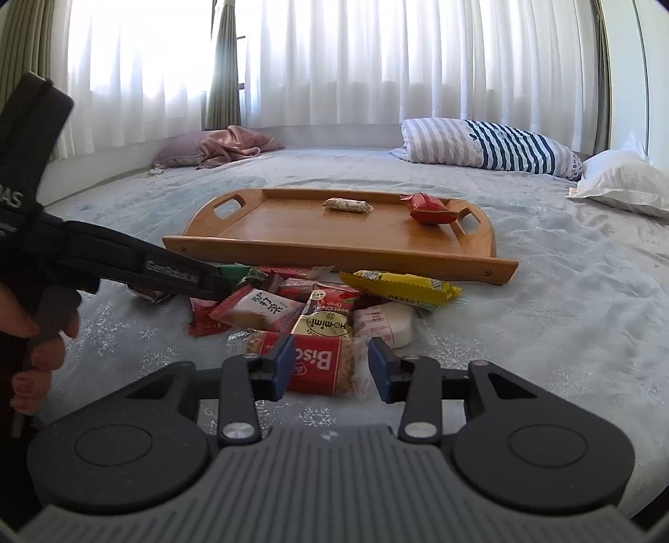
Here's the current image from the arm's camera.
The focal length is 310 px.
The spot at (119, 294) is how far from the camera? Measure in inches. 9.5 in
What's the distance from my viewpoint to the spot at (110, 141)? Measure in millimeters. 945 mm
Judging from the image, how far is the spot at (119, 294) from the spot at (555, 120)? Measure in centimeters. 197.5 cm
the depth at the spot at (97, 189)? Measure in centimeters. 86.6 cm
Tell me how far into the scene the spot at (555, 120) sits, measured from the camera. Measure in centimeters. 127.7 cm
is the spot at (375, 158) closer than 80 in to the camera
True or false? true
